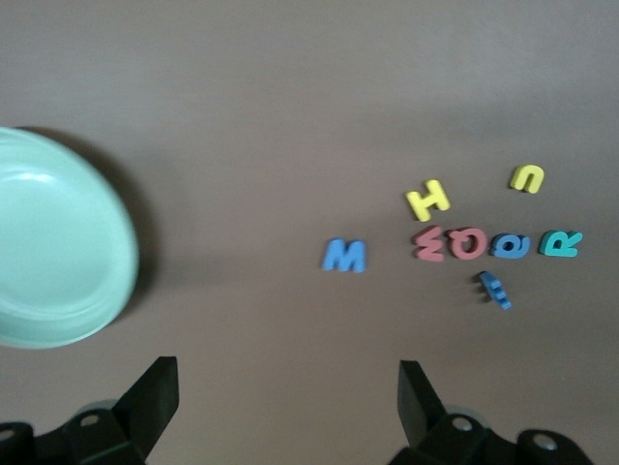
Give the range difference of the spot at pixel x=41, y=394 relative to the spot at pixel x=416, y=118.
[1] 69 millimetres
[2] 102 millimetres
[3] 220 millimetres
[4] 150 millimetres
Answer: 1
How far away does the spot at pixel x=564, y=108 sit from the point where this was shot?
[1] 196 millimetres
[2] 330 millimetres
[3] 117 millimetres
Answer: 2
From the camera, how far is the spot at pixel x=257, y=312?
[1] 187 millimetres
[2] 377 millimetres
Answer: 2
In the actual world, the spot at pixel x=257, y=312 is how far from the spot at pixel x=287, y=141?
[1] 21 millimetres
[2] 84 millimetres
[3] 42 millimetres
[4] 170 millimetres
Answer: 4
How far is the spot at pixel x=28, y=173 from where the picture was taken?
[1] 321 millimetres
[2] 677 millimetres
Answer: 1
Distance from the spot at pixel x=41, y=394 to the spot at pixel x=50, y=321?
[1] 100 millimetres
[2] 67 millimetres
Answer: 1
